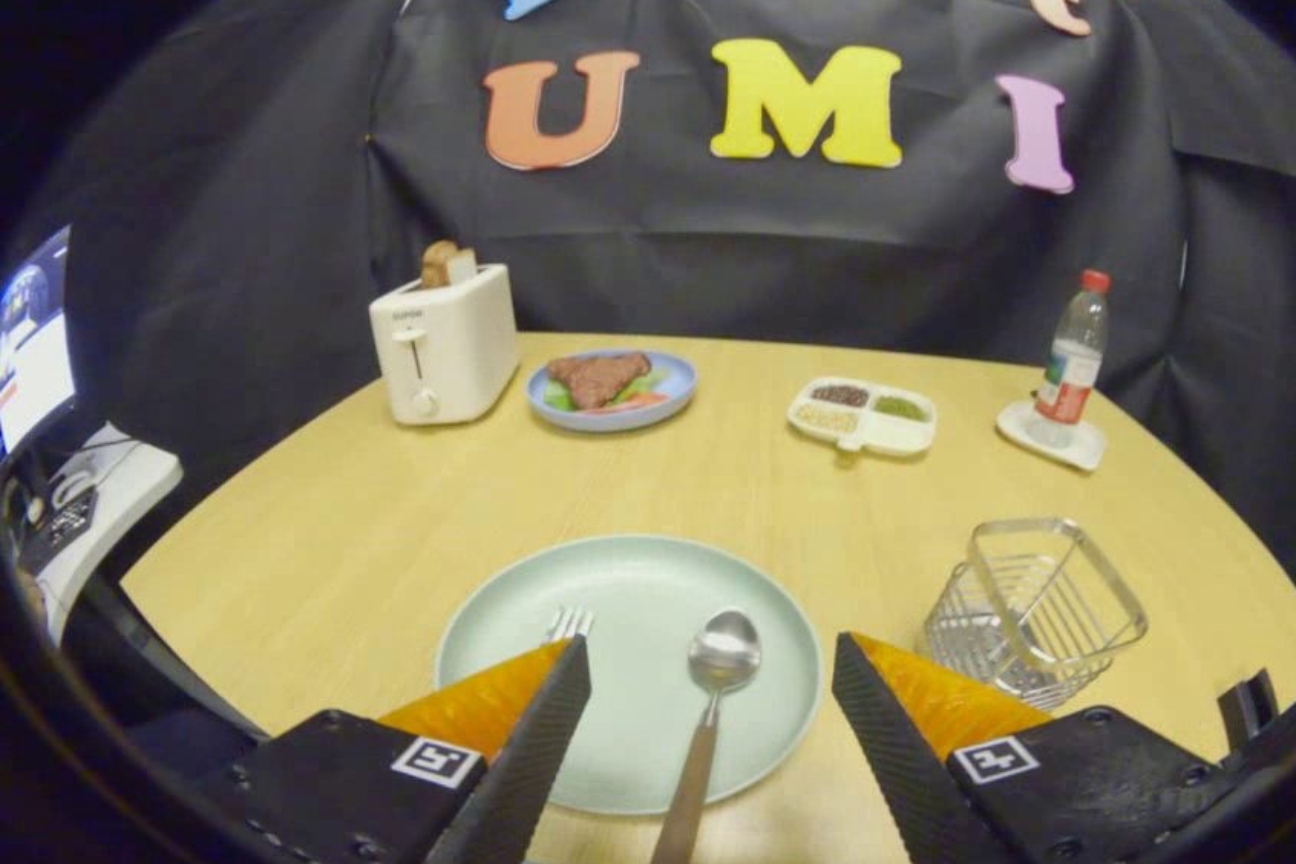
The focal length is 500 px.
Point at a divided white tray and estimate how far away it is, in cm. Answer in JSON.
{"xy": [864, 415], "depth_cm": 51.2}
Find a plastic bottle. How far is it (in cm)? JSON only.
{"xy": [1070, 363], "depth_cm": 42.7}
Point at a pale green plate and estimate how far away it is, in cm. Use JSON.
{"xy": [633, 584], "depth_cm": 28.6}
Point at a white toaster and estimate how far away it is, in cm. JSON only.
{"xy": [445, 346], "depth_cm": 43.2}
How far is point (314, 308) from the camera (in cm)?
69.6
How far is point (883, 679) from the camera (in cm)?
10.6
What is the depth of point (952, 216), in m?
0.770
